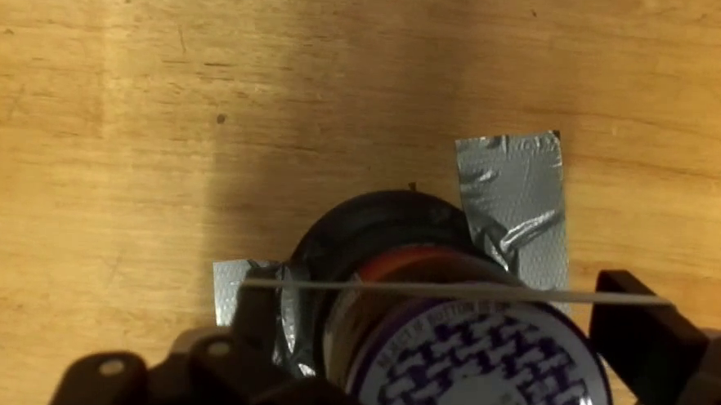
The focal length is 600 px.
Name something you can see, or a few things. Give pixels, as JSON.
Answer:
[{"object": "pale rubber band", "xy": [438, 289]}]

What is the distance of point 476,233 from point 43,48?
0.207 m

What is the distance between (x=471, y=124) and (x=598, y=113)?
0.057 metres

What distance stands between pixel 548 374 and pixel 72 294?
21.3 cm

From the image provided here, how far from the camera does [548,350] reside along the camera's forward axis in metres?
0.143

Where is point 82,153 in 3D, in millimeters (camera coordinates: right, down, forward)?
(-123, -22, 259)

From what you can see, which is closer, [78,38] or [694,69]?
[78,38]

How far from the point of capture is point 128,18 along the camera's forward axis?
0.255 meters

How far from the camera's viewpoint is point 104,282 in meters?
0.265

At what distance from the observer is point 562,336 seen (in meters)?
0.142

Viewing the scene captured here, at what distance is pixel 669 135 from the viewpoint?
0.919 ft

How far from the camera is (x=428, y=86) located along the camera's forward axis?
0.268 m

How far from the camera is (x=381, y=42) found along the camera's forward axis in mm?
265

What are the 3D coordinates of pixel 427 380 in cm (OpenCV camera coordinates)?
(1.6, 4.2, 14.1)

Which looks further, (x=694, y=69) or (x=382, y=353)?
(x=694, y=69)

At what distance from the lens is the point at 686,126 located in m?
0.280

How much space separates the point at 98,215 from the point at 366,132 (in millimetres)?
126

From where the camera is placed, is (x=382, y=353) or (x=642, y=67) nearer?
(x=382, y=353)
